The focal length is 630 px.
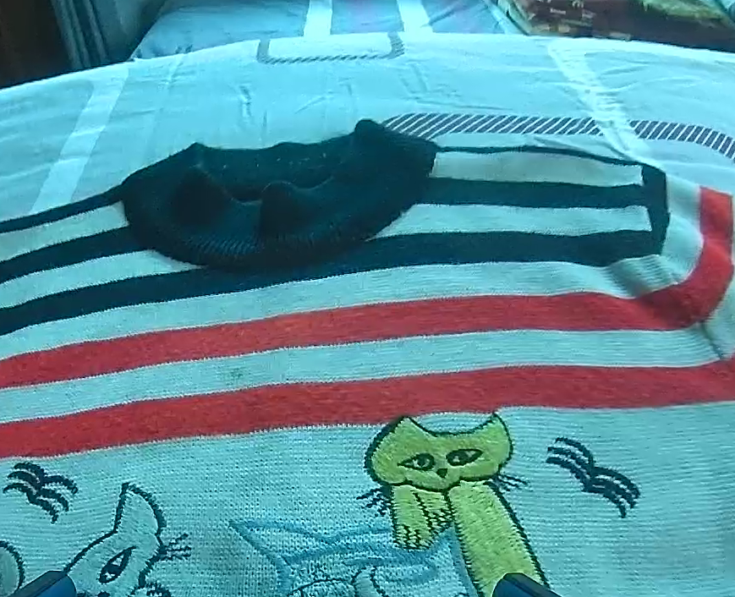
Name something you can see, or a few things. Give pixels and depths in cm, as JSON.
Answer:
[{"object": "black collar", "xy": [279, 202], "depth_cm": 29.4}, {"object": "small cream sweater", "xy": [287, 367], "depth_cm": 23.0}]

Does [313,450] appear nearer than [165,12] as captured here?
Yes

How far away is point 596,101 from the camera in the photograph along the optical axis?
0.388 m

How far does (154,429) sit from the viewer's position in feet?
0.693

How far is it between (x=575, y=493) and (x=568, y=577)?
2.9cm

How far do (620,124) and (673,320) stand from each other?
17.8 centimetres

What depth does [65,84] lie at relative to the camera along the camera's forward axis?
1.480 feet

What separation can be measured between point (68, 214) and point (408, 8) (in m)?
1.236

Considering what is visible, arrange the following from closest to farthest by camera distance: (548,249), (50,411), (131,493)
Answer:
1. (131,493)
2. (50,411)
3. (548,249)

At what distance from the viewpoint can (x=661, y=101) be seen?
39.4 cm

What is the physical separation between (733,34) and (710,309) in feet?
4.032

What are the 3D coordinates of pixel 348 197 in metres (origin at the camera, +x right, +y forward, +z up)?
(-0.008, 0.301, 0.049)

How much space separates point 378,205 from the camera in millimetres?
297

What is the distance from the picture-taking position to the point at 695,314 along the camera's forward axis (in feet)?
0.786

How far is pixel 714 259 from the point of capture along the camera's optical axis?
0.262 metres

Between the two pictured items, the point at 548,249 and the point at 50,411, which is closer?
the point at 50,411

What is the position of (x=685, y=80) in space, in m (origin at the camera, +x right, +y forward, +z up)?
(0.243, 0.420, 0.176)

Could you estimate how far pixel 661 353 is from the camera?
8.98 inches
